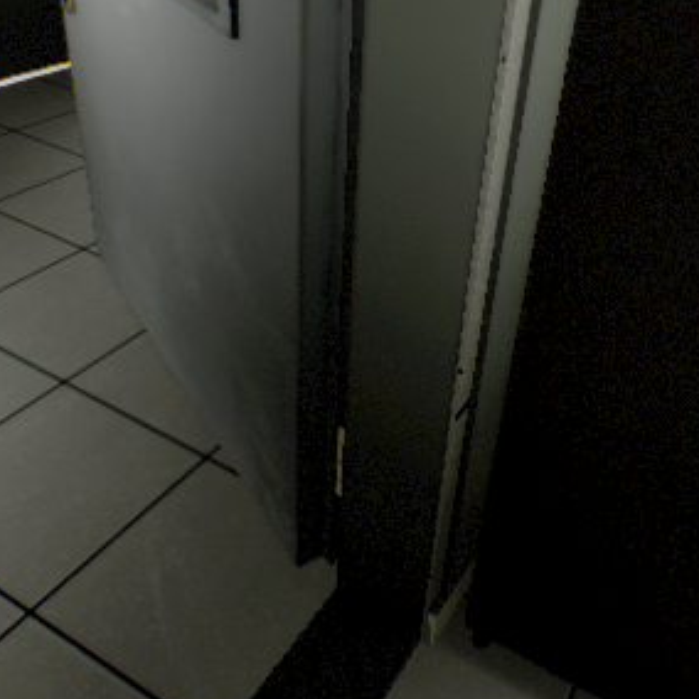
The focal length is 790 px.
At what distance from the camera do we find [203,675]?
5.34 feet

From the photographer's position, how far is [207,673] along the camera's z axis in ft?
5.35

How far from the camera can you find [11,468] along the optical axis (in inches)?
79.8

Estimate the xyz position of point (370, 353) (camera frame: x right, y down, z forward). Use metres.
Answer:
(0.04, 0.00, 1.32)

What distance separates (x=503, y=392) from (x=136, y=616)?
875 millimetres

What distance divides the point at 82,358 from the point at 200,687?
1076 mm

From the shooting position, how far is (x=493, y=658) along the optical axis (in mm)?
1648

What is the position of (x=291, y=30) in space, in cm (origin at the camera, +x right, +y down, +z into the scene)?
(-8, -46, 109)

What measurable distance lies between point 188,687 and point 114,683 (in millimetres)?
136

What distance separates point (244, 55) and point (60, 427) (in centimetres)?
123

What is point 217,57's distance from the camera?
53.3 inches

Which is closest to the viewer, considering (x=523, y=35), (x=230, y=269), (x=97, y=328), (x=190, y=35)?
(x=523, y=35)

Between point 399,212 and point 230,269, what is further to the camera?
point 230,269

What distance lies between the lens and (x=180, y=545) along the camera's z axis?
1.86 m

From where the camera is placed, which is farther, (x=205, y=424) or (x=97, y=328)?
(x=97, y=328)

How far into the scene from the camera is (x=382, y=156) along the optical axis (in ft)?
3.62

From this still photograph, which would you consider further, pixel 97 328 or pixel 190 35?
pixel 97 328

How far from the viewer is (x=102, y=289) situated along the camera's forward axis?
2627mm

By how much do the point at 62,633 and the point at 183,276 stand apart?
30.4 inches

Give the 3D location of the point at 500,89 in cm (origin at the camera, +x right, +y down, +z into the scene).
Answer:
(19, -33, 95)

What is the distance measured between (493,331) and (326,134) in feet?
1.34

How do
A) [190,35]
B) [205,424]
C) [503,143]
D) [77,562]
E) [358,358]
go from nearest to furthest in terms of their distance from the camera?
1. [503,143]
2. [358,358]
3. [190,35]
4. [77,562]
5. [205,424]

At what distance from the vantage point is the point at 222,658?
1654 millimetres
